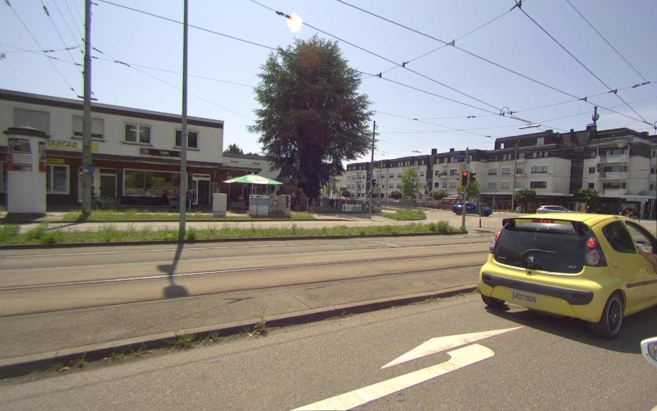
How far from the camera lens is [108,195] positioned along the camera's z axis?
22.7 metres

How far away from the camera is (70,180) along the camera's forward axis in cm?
2392

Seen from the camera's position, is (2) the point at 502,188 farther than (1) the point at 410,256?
Yes

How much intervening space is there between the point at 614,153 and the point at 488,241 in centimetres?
7033

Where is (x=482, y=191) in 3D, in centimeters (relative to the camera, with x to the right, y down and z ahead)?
(3263, -341, 7262)

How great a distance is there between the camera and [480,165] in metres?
73.7

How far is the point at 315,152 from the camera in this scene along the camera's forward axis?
3836 cm

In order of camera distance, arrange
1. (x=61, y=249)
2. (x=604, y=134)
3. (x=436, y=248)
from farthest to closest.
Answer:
(x=604, y=134)
(x=436, y=248)
(x=61, y=249)

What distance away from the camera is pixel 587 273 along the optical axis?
3991 millimetres

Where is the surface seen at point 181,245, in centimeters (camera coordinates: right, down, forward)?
(-412, 99, 926)

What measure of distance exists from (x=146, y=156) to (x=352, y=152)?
70.2ft

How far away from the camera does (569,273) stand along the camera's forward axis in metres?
4.05

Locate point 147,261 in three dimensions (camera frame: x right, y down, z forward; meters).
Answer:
(-3.84, 1.08, 7.08)

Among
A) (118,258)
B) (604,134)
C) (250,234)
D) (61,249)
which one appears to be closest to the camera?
(118,258)

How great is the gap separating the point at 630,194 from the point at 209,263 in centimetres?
7279

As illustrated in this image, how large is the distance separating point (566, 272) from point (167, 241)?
928 centimetres

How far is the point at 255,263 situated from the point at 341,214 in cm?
1948

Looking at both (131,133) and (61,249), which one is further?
(131,133)

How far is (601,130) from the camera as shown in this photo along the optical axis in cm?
6330

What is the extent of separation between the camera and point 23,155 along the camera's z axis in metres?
15.8

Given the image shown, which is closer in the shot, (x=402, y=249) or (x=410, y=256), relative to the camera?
(x=410, y=256)

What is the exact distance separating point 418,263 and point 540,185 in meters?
67.6

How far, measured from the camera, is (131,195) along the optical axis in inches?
1018
